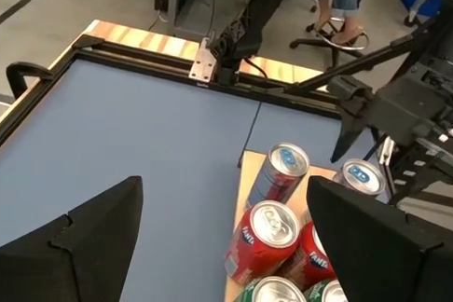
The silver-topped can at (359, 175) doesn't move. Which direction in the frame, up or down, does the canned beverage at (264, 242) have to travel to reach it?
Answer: up
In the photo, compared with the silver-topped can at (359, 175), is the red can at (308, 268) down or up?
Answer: down
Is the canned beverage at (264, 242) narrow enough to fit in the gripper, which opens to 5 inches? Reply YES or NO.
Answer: YES
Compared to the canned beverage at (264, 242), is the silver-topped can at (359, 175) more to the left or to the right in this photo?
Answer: right
